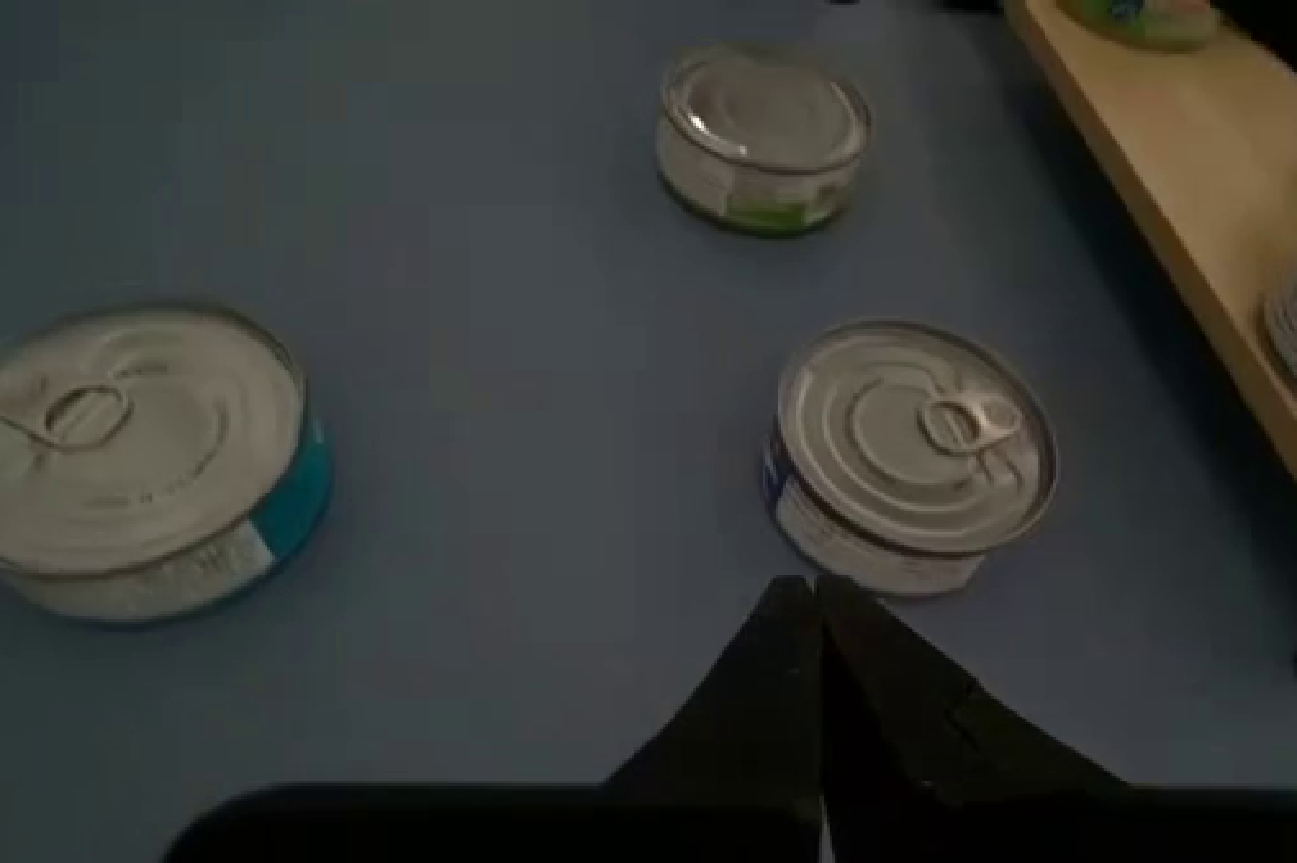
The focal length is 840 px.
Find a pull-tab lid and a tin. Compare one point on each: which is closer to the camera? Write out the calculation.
Pull-tab lid: pixel (764, 111), depth: about 32.4 cm
Tin: pixel (119, 461), depth: about 20.1 cm
Compare the depths: 20.1 < 32.4
Closer to the camera: tin
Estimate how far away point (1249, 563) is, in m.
0.28
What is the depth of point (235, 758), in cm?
19.7
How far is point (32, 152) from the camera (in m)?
0.29
